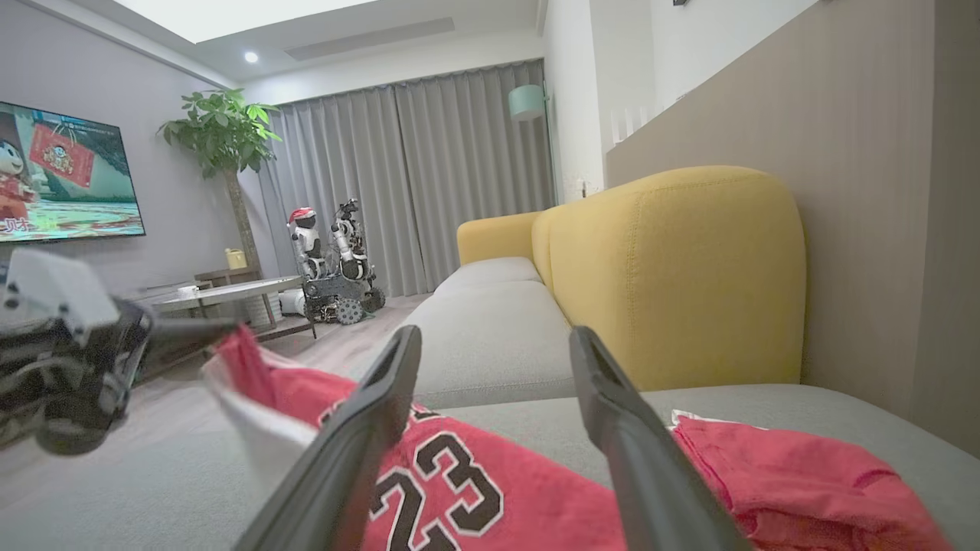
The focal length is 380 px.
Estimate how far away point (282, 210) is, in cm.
383.0
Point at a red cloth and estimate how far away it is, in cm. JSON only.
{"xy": [811, 494], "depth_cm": 23.7}
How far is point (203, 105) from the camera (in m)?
2.756
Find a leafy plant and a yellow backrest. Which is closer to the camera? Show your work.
Leafy plant: pixel (223, 131), depth ≈ 286.9 cm
Yellow backrest: pixel (675, 255), depth ≈ 59.0 cm
Comparison: 59.0 < 286.9
Answer: yellow backrest
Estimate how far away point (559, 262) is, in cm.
134.3
